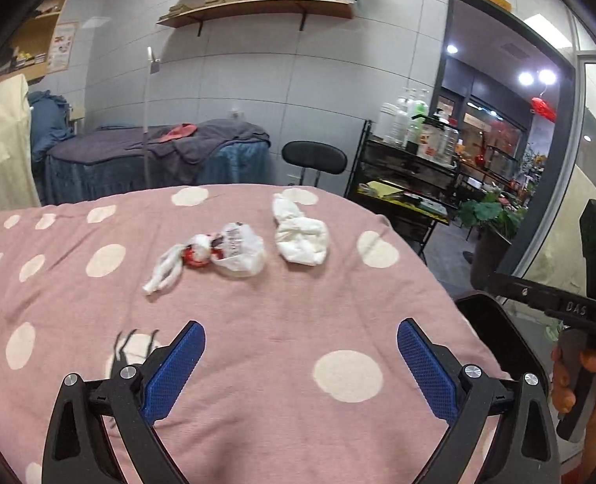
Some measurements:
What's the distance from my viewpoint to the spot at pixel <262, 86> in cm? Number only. 112.8
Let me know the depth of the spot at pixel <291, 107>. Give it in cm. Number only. 115.5
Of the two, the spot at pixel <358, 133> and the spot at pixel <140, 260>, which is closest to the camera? spot at pixel <140, 260>
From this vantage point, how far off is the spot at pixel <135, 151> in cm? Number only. 69.7
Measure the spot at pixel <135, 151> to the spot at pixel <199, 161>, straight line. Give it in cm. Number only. 28.8
